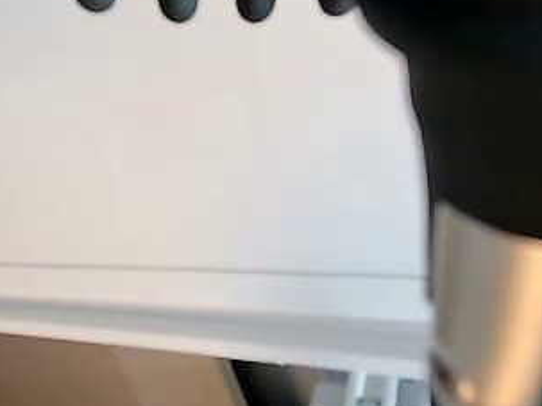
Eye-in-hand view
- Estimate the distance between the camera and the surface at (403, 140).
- around 29.5 cm
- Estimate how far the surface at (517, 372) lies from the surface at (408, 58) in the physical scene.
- around 4.7 cm
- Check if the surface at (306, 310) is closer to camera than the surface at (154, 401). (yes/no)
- yes
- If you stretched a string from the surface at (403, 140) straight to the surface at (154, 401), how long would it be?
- around 41.9 cm
